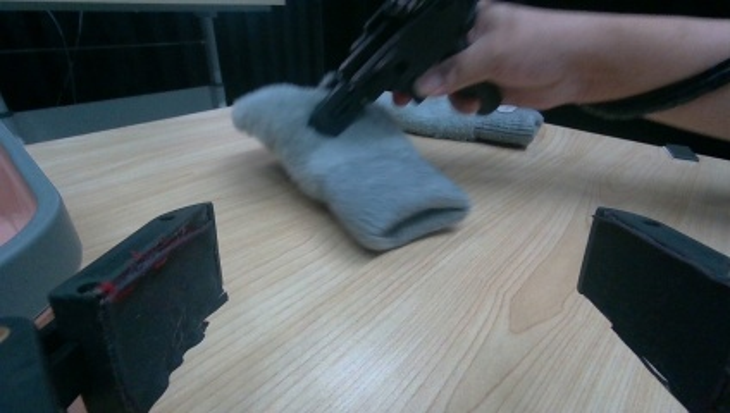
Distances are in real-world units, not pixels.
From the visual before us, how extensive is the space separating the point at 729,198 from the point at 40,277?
42.7 centimetres

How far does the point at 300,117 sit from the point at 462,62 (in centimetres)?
11.6

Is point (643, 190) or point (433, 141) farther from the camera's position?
point (433, 141)

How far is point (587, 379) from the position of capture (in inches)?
5.96

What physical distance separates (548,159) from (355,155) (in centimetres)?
22.3

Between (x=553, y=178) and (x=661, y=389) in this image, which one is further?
(x=553, y=178)

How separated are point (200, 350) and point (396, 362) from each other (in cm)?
8.5

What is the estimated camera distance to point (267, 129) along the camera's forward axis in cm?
27.1

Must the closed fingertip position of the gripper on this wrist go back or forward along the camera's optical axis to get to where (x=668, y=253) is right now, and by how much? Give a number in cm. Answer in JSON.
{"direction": "back", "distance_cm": 4.4}

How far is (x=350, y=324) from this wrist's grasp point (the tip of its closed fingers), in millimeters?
81

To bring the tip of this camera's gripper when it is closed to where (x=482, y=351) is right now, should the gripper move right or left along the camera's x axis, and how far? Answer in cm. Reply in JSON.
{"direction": "right", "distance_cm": 4.2}

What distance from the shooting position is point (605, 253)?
85 millimetres

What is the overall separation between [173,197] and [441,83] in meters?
0.217

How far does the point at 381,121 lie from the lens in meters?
0.282

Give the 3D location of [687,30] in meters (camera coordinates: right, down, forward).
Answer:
(0.205, -0.112, 0.236)

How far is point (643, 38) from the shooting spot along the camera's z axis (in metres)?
0.238

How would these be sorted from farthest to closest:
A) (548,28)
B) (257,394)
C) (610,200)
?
(610,200) → (548,28) → (257,394)

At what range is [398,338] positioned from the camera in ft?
0.556

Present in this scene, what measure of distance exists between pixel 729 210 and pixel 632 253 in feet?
0.993

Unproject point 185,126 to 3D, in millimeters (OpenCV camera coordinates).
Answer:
(-219, -98, 453)

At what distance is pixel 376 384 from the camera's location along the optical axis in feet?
0.486

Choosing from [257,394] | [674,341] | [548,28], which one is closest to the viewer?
[674,341]

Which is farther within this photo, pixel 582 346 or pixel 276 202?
pixel 276 202

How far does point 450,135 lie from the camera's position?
417 mm

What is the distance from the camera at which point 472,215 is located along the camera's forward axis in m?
0.272

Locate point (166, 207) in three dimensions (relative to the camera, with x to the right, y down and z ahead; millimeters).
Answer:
(-146, 0, 274)

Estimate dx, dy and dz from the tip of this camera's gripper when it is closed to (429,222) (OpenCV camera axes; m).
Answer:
(0.031, 0.003, 0.124)
